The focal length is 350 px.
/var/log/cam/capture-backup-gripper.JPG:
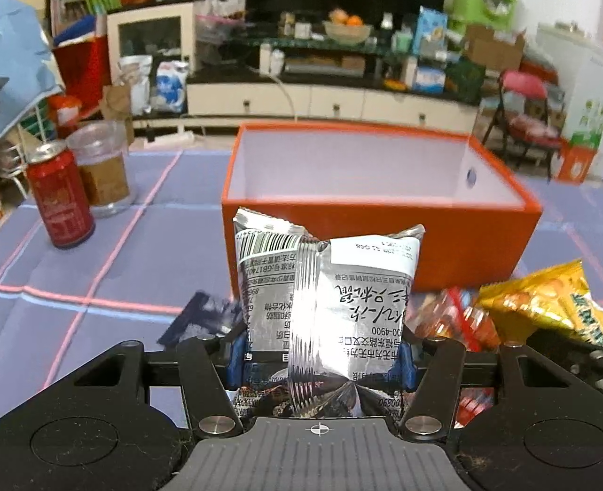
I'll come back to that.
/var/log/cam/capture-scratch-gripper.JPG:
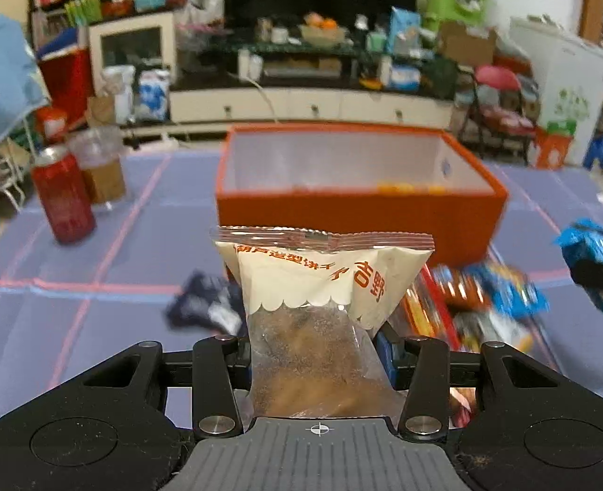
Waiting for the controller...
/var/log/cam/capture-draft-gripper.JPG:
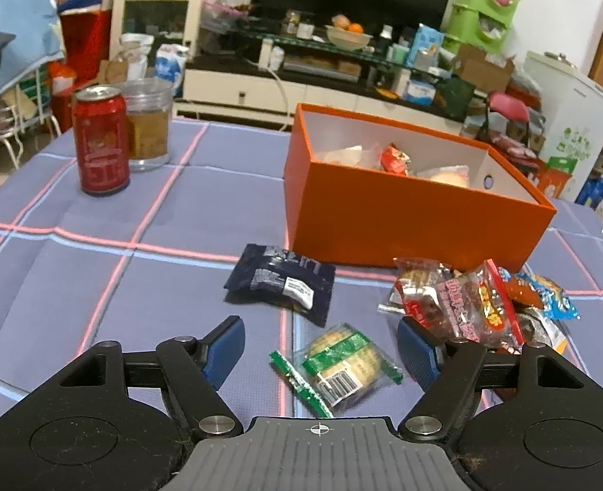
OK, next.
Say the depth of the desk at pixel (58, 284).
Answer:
249 millimeters
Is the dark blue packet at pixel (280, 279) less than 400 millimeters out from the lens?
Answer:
yes
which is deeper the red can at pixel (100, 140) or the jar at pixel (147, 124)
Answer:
the jar
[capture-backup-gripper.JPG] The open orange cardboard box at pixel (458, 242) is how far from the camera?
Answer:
267 millimeters
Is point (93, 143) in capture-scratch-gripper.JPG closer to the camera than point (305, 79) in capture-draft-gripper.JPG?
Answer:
yes
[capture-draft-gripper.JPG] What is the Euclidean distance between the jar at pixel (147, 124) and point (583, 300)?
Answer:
620 millimeters
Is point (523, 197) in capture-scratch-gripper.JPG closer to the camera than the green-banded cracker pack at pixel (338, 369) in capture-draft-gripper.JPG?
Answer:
no
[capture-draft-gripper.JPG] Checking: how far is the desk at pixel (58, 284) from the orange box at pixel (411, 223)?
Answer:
322 millimeters
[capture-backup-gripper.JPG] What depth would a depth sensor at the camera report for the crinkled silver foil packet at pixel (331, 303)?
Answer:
118 millimeters
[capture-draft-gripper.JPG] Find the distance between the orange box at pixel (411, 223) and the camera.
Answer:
311 millimeters
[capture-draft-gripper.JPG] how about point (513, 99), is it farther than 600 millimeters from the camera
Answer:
yes
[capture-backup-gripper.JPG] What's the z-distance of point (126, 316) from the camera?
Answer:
290 millimeters
